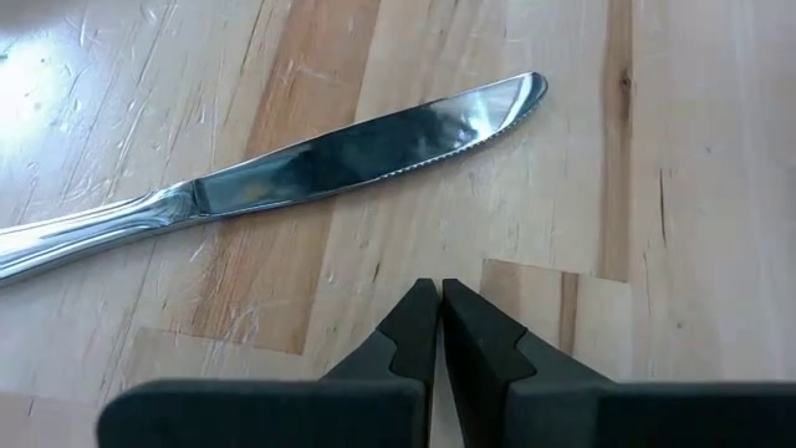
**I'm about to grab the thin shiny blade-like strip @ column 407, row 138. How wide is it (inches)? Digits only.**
0.7

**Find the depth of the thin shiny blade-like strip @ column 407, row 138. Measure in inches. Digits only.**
4.4

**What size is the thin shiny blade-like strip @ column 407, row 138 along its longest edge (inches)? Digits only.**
3.9

